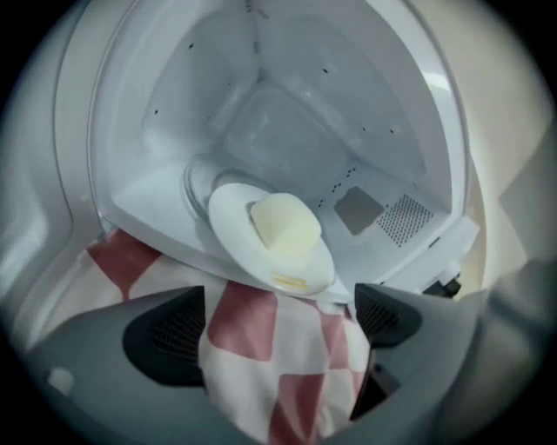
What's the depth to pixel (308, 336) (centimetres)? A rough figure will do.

14 cm from the camera.

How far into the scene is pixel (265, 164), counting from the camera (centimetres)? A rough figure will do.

It's about 30 cm away.

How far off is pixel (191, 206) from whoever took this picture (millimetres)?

Approximately 118 mm.

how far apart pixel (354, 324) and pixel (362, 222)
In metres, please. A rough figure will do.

That's roughly 0.20 m.

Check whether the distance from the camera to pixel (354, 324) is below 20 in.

yes

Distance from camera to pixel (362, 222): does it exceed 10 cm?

yes

